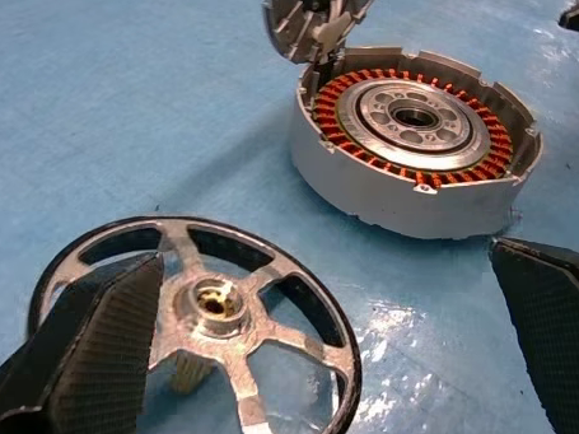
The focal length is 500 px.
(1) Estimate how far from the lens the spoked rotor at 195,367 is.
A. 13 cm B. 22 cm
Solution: A
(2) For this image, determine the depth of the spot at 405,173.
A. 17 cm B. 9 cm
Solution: A
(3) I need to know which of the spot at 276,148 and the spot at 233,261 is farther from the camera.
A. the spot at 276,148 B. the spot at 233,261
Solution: A
